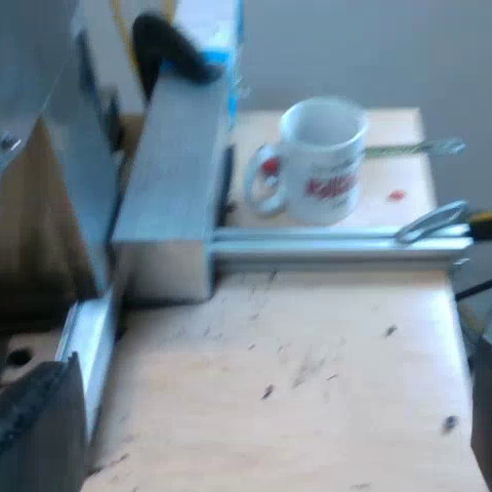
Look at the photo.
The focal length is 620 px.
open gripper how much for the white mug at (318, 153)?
I'd estimate 4.0 inches.
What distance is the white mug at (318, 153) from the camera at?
22.9 inches from the camera.
